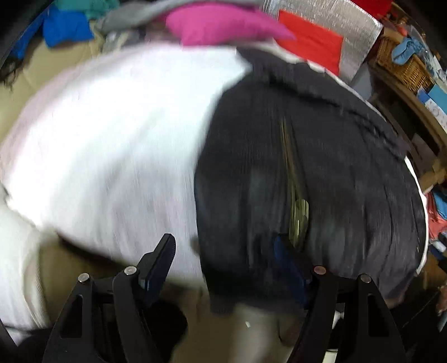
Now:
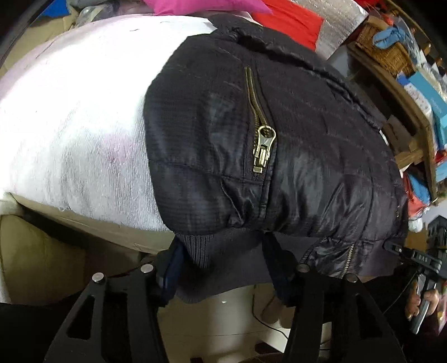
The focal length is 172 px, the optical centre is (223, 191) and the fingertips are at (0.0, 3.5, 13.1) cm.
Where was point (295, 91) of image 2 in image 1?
[326, 142]
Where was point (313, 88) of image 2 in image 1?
[342, 133]
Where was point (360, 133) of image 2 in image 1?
[385, 174]
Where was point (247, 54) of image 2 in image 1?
[281, 102]
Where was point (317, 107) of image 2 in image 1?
[346, 157]
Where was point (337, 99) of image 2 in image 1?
[365, 139]
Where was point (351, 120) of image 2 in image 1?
[377, 162]
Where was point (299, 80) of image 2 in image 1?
[329, 127]
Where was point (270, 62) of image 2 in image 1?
[301, 107]
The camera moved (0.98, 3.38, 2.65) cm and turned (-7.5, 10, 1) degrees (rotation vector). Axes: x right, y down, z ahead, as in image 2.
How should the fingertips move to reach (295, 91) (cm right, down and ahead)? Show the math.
In image 1: (326, 142)
Lens distortion: too large to triangulate
Depth by eye ~ 15.1 cm
Right of the camera ~ 7.8 cm
Down from the camera ~ -10.7 cm
From the fingertips = (right, down, depth) - fingertips = (7.8, -10.7, 15.1) - (0.0, 3.5, 13.1) = (7.8, -14.2, 2.0) cm
Between the fingers? no
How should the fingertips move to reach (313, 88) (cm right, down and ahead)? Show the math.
In image 1: (342, 133)
Lens distortion: too large to triangulate
Depth by eye ~ 18.0 cm
Right of the camera ~ 12.2 cm
Down from the camera ~ -14.0 cm
From the fingertips = (right, down, depth) - fingertips = (12.2, -14.0, 18.0) - (0.0, 3.5, 13.1) = (12.2, -17.5, 4.9) cm
Between the fingers? no
